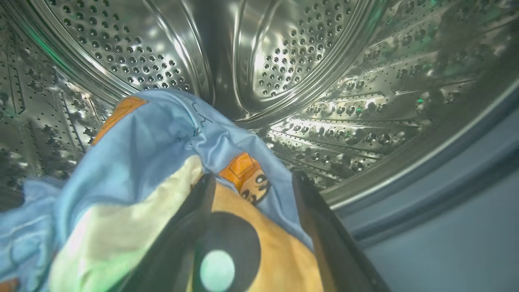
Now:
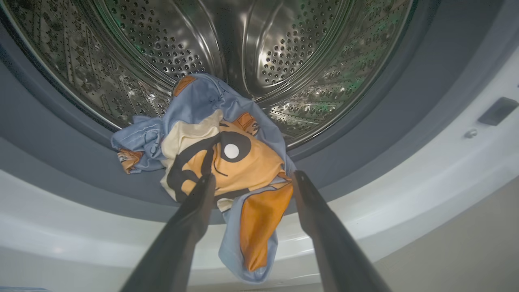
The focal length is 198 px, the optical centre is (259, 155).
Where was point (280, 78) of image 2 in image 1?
[282, 90]
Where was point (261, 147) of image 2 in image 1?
[281, 249]
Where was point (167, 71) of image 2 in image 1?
[133, 82]
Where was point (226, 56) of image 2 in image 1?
[212, 62]
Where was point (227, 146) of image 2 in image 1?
[207, 258]
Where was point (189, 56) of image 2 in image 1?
[163, 62]
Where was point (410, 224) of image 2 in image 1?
out of view
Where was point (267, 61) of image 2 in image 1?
[265, 68]
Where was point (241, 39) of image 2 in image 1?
[231, 40]
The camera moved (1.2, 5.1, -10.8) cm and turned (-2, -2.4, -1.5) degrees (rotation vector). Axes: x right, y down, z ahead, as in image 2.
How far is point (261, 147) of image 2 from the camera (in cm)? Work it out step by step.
Match in image 1: (281, 249)
Lens distortion: small
Without the rotation = (281, 249) rotated by (2, 2.4, 1.5) degrees = (287, 242)
Shift in y = 242 - 147 = 95 px
Pixels from centre = 242 - 155 = 87 px
Depth = (focal length * move down - pixels from centre * move ahead) / shift = (198 * 5.1 - 87 * (-10.8)) / 95 = (1009.8 - (-939.6)) / 95 = 1949.4 / 95 = 20.5 cm
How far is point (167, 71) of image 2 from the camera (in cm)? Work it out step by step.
Match in image 1: (133, 82)
Lens distortion: small
Without the rotation = (133, 82) rotated by (2, 2.4, 1.5) degrees = (145, 73)
Shift in x = 145 - 167 = -22 px
Pixels from centre = 145 - 259 = -114 px
Depth = (focal length * move right - pixels from centre * move ahead) / shift = (198 * 1.2 - (-114) * (-10.8)) / (-22) = (237.6 - 1231.2) / (-22) = -993.6 / (-22) = 45.2 cm
